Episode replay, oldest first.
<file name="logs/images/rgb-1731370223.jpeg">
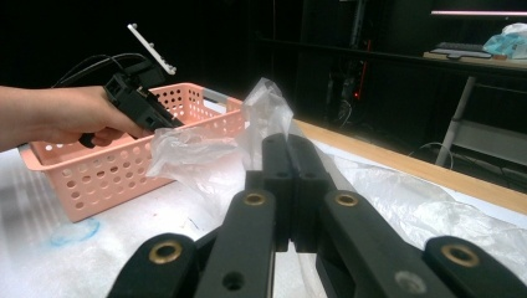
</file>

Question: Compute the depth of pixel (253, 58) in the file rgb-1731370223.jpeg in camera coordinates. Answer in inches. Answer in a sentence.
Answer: It's roughly 56.3 in from the lens.

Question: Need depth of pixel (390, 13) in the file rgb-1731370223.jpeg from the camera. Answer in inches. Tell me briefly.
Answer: 64.3 in.

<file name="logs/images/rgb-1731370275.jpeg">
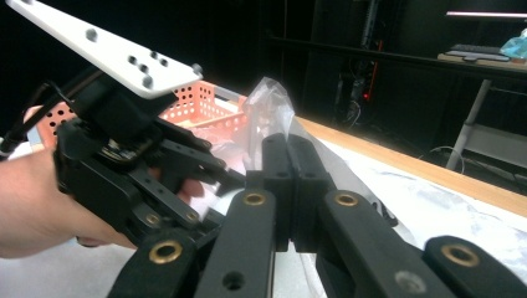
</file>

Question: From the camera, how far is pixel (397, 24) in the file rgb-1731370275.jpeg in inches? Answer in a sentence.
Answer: Pixel (397, 24) in the file rgb-1731370275.jpeg sits about 64.4 in away.

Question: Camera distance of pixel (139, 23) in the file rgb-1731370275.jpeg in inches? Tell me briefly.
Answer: 40.6 in.

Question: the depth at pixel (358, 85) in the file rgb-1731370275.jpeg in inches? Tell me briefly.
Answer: About 73.2 in.

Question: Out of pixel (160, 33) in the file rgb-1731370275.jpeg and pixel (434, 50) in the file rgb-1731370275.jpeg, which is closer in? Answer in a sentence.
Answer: It's pixel (160, 33) in the file rgb-1731370275.jpeg.

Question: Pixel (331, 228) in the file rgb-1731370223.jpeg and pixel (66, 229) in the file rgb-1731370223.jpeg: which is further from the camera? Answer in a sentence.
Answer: Pixel (66, 229) in the file rgb-1731370223.jpeg lies farther out.

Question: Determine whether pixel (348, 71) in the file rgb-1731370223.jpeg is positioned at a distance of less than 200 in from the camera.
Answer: Yes.

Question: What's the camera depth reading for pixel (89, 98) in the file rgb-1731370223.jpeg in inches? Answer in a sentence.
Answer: I'd say 13.0 in.

